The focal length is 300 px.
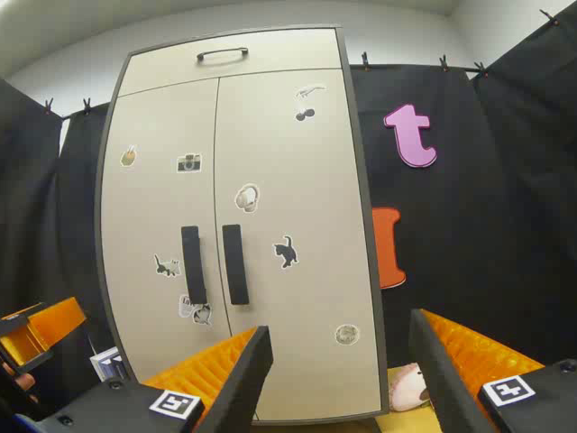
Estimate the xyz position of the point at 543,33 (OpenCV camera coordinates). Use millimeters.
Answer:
(851, -722, 494)

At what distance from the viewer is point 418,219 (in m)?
0.835

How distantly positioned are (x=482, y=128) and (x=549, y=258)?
1.873 ft

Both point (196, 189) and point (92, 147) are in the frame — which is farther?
point (92, 147)

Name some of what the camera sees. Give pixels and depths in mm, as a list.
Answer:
- shoe cabinet (293, 303): 449 mm

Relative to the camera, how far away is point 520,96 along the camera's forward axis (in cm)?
67.4

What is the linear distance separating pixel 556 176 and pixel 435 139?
442 millimetres

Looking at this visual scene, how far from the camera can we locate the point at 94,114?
1028 mm

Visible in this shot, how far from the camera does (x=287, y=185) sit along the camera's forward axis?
0.477 metres

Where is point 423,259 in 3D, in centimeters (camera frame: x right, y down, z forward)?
(41.5, 15.7, 82.1)

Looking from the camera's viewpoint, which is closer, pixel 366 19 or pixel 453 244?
pixel 453 244

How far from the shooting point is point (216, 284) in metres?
0.467

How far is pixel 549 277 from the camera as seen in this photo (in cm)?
59.0

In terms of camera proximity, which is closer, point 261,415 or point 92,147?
point 261,415

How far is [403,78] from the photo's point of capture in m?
0.915

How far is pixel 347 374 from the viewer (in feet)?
1.365

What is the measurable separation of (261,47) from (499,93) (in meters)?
0.879

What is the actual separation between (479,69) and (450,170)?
59.4 cm
